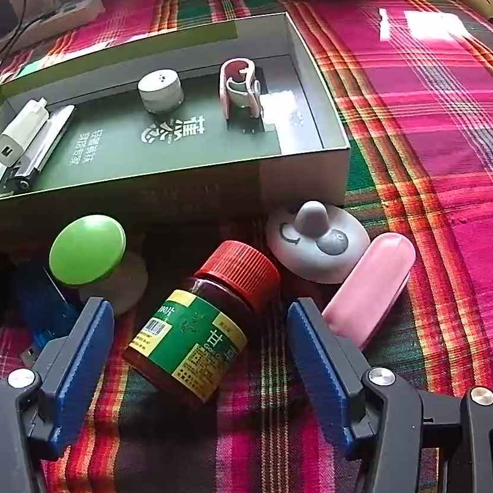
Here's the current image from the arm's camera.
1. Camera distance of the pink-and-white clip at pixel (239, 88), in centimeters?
About 21.2 centimeters
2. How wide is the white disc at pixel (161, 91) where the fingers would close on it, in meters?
About 0.027 meters
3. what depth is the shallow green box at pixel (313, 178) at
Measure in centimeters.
About 14.5 centimeters
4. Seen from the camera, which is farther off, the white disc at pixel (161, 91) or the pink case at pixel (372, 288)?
The white disc
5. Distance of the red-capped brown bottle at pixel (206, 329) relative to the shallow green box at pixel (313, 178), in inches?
About 3.0 inches
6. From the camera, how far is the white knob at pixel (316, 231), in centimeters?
About 12.7 centimeters
